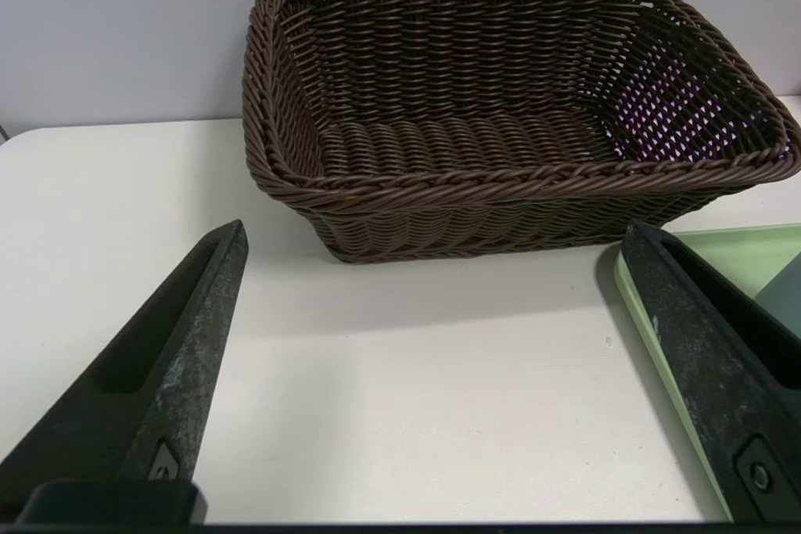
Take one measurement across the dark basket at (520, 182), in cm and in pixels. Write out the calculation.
True span ~ 29.2 cm
Edge pixels: (243, 129), (773, 94)
Span in pixels = sqrt((773 - 243)**2 + (129 - 94)**2) = 531 px
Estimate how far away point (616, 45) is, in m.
0.38
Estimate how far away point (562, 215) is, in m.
0.29
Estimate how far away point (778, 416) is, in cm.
7.0
